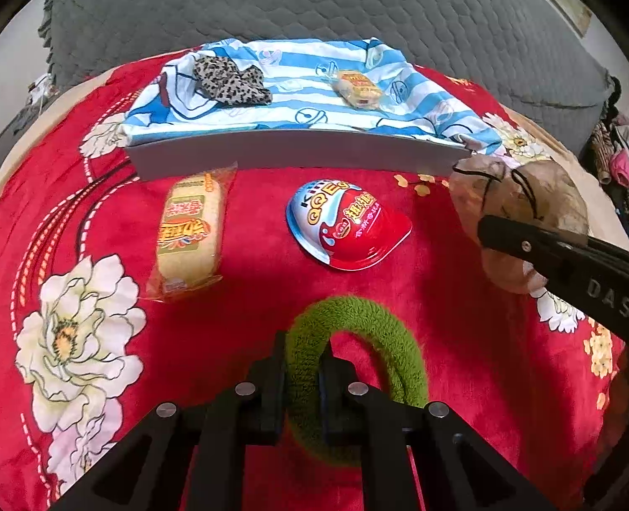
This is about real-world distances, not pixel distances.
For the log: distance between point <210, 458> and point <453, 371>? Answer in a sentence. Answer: They're about 14 centimeters apart.
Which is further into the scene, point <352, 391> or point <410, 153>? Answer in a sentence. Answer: Point <410, 153> is deeper.
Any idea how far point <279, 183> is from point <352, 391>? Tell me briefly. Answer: 16 centimeters
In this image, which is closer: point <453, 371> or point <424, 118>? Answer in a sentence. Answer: The closer one is point <453, 371>.
